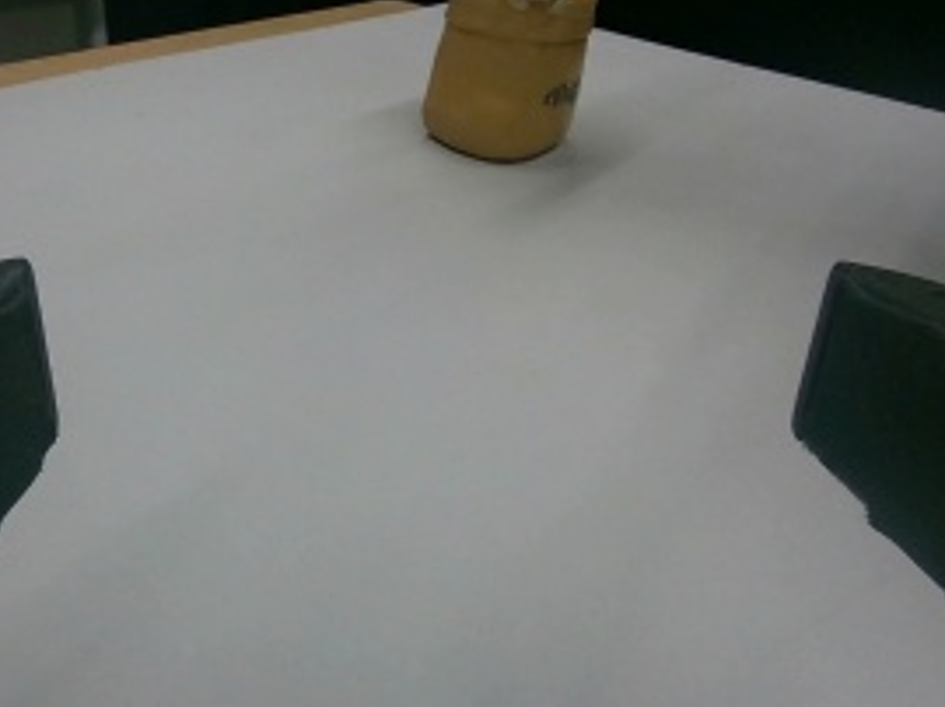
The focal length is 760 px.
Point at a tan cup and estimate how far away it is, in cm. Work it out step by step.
Position in the image: (505, 64)
Edges: (444, 26), (581, 58)
Span in pixels = √((581 − 444)² + (58 − 26)²) = 141 px
Real span ≈ 6.9 cm
Depth = focal length × real span / span in pixels = 760 × 6.9 / 141 = 37.2 cm
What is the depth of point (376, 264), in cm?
29.7
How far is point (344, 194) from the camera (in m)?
0.345
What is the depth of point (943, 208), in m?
0.389
